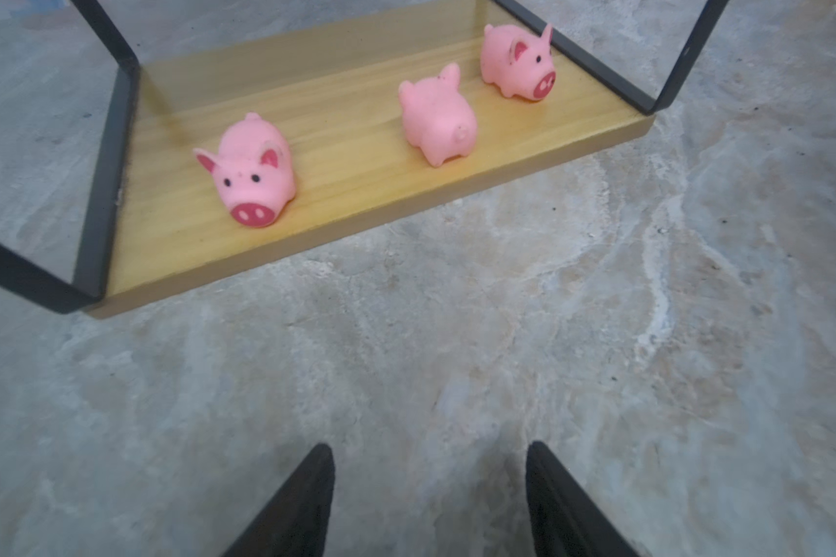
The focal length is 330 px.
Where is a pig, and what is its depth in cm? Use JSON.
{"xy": [250, 170], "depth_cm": 13.4}
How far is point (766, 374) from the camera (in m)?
0.118
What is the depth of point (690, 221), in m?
0.157
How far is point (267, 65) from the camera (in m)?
0.227
